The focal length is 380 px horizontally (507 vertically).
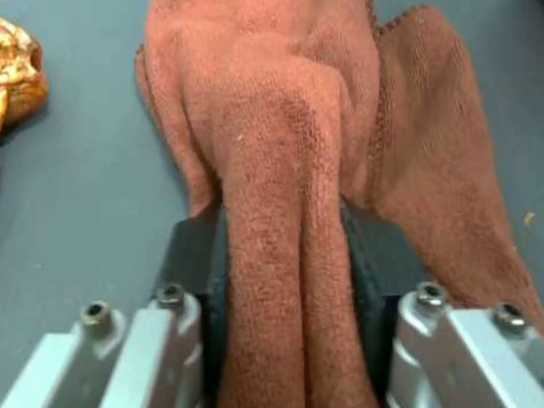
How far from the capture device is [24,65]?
15.5 cm

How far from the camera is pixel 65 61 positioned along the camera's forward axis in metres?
0.181

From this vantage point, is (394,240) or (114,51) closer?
(394,240)

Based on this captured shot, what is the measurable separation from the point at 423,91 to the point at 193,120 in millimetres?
92

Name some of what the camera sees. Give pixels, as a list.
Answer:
- rust-red towel (295,135)

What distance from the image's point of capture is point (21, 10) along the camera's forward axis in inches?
7.66

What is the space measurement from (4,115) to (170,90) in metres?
0.075

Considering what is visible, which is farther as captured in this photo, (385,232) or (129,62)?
(129,62)

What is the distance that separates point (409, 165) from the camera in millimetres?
147

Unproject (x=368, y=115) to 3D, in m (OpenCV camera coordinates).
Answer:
(0.036, -0.025, 0.143)

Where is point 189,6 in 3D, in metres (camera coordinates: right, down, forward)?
(-0.037, -0.066, 0.167)

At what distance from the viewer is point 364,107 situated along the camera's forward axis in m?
0.142

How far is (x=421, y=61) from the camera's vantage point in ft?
0.519

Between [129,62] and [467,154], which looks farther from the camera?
[129,62]

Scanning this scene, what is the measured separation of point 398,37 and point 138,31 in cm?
12.8

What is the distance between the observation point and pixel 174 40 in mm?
151

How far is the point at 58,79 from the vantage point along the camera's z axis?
17.5 cm

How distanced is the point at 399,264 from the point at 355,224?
0.017 metres
